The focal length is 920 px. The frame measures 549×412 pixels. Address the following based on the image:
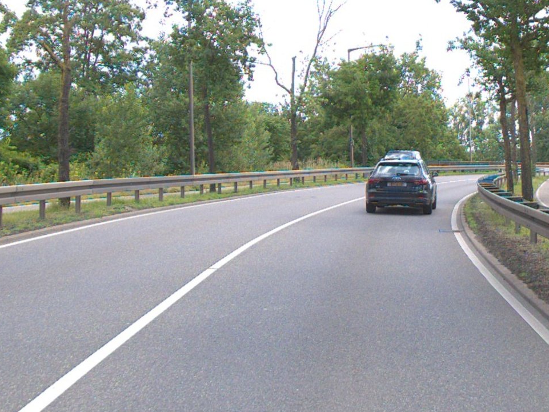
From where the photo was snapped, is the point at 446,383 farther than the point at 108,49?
No

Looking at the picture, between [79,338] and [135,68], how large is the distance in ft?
180

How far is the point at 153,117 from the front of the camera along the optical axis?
1844 inches

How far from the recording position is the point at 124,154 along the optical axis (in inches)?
1708

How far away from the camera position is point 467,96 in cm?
3184

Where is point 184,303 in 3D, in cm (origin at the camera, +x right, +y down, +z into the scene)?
(-89, 92, 942)

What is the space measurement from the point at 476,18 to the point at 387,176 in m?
4.53

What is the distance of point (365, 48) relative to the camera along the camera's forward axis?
5709cm

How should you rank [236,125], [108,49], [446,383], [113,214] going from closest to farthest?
1. [446,383]
2. [113,214]
3. [236,125]
4. [108,49]

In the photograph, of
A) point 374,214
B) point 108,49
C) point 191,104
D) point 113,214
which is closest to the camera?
point 113,214

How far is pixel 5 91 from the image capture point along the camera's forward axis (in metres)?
39.3

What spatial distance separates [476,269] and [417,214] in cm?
1189

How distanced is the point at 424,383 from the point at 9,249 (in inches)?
371

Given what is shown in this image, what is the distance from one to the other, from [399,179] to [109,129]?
73.8ft

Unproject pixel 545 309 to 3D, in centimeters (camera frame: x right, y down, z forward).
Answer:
(267, 97, 899)

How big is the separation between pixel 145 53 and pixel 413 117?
22.8 meters

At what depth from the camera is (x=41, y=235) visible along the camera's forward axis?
16.4 m

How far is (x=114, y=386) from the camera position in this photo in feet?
19.7

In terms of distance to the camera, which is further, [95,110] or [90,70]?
[90,70]

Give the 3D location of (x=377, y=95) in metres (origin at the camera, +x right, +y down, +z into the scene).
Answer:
(6.35, -6.48, 56.21)

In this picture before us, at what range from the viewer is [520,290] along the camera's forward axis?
10.5 meters

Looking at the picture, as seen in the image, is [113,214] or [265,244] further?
[113,214]

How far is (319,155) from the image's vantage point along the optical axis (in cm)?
7256
